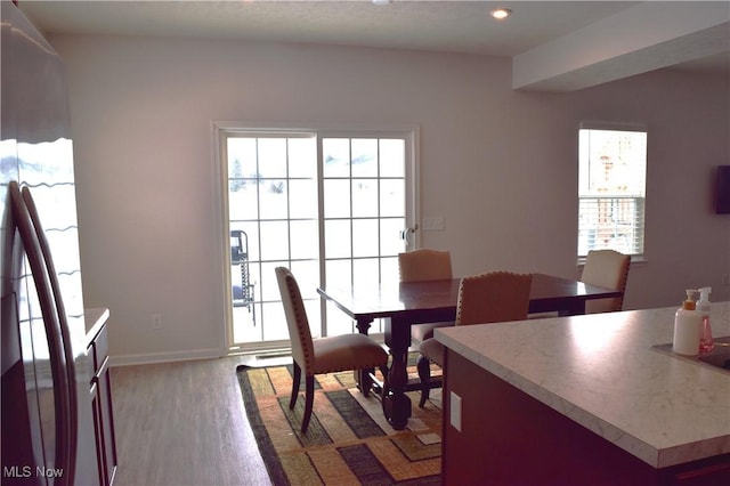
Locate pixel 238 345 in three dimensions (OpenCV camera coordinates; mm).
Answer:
(-1101, 891, 4742)

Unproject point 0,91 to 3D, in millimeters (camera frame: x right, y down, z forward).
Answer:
(-590, -245, 879)

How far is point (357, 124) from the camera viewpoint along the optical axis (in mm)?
4762

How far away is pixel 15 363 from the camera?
93 centimetres

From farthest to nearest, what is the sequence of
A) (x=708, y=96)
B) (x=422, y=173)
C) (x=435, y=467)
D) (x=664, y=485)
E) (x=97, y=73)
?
1. (x=708, y=96)
2. (x=422, y=173)
3. (x=97, y=73)
4. (x=435, y=467)
5. (x=664, y=485)

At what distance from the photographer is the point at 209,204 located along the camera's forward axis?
4.49 m

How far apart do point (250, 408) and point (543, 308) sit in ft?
6.32

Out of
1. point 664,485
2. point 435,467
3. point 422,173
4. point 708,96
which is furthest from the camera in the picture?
point 708,96

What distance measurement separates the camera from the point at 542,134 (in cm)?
533

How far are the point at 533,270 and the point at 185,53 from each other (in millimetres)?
3760

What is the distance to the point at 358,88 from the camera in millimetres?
4746

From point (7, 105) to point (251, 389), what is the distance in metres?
3.15

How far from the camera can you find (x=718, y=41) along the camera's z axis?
3.61 m

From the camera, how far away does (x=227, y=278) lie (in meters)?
4.64

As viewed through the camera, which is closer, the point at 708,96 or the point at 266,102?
the point at 266,102

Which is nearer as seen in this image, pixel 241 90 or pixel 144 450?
pixel 144 450

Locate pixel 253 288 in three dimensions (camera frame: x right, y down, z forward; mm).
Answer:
(-971, 393, 4742)

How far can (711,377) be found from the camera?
1.34 m

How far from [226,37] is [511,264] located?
3.31 metres

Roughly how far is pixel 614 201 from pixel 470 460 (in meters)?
4.79

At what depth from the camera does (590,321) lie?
1.92m

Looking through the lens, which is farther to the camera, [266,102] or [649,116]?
[649,116]

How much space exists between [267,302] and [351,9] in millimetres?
2499
